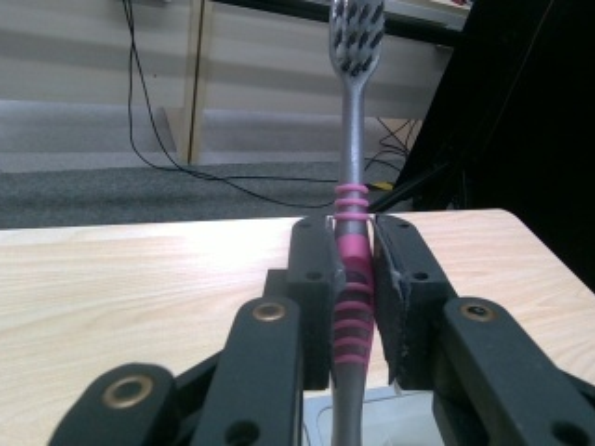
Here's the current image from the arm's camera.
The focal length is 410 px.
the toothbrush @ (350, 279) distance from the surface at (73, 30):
4.3 feet
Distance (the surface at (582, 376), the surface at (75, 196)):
4.6 feet
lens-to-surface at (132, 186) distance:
4.7 feet
